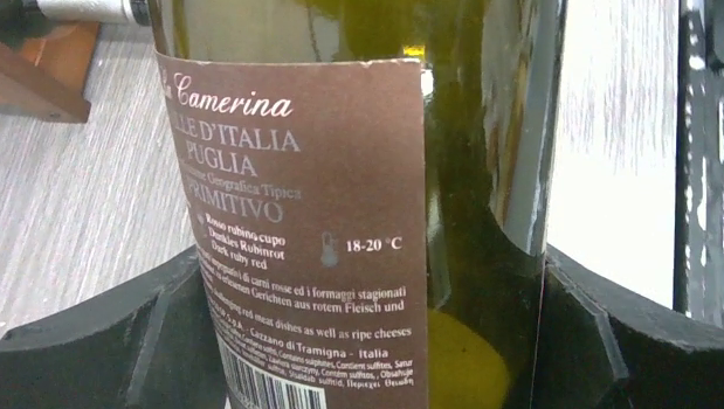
The range offset of the spot at (61, 274) beyond the spot at (400, 209) is 238 mm.
The range offset of the spot at (104, 75) beyond the spot at (450, 226) is 265 mm.
The spot at (126, 401) lies at roughly 83 mm from the camera.
Taking depth into account, the spot at (222, 16) and the spot at (104, 75) are 318 mm apart.
The Euclidean distance from the spot at (450, 226) to the spot at (267, 297) measures 31 mm.
The estimated distance from the spot at (400, 209) to the spot at (61, 274) is 304 mm.
In camera coordinates, the spot at (267, 297) has a depth of 80 mm.
The camera is separated from the spot at (222, 16) by 67 mm.
